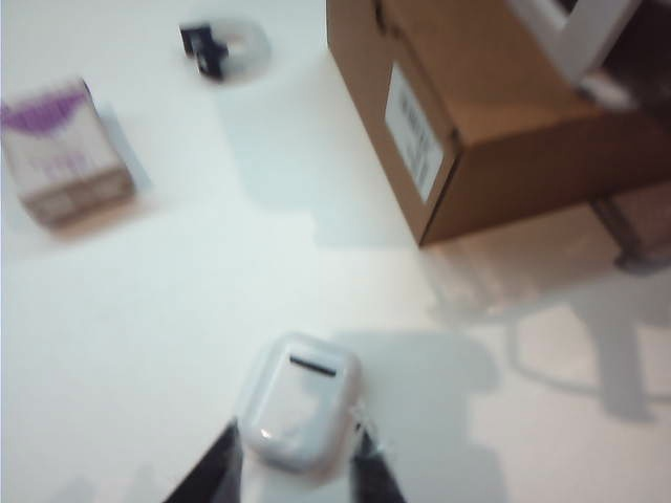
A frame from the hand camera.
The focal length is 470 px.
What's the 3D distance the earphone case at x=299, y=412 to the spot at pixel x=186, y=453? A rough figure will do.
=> 6 cm
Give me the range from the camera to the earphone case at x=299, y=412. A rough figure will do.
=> 21 cm
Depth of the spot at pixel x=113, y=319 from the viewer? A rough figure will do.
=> 25 cm
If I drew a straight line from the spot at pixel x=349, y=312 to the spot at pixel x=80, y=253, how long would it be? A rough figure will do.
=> 15 cm
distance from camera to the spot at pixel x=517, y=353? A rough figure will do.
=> 25 cm
